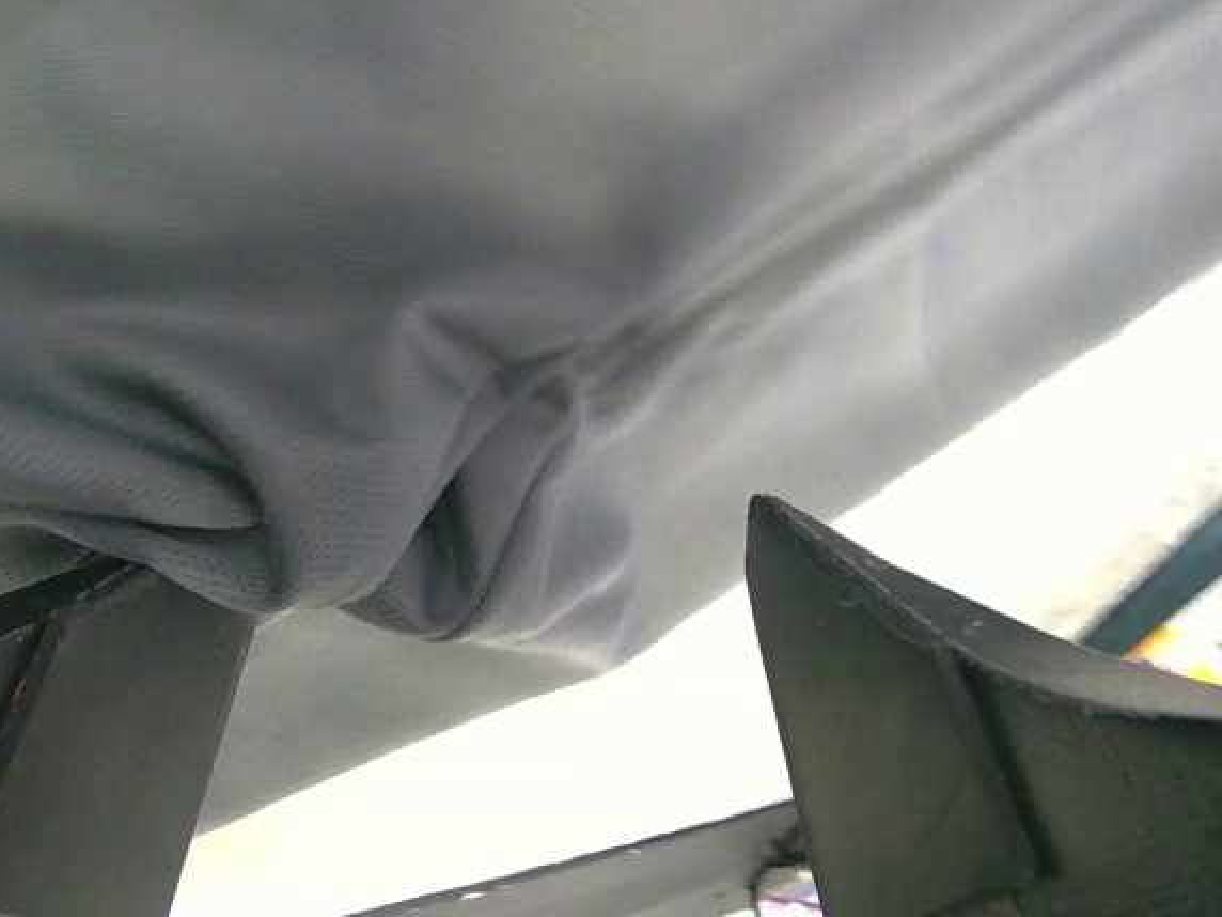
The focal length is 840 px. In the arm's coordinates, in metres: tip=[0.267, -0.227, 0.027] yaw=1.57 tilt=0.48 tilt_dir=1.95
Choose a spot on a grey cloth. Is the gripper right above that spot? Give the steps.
Grey cloth: at (370, 263)
Where the gripper would land: (499, 505)
Offset right in the image: about -0.015 m
Offset up in the image: about 0.046 m
Image right, in the arm's axes = (cos(yaw), sin(yaw)) = (cos(1.57), sin(1.57)) = (0.001, 1.000)
Image up, in the arm's axes = (-sin(yaw), cos(yaw)) = (-1.000, 0.001)
Move = offset right * image right + offset up * image up = -0.015 * (0.001, 1.000) + 0.046 * (-1.000, 0.001) = (-0.046, -0.015) m
Goal = tip + move = (0.267, -0.227) + (-0.046, -0.015) = (0.221, -0.242) m
Distance to move = sqrt((-0.046)^2 + (-0.015)^2) = 0.048 m
Lined up (within 0.02 m)? 0.048 >= 0.02, so no
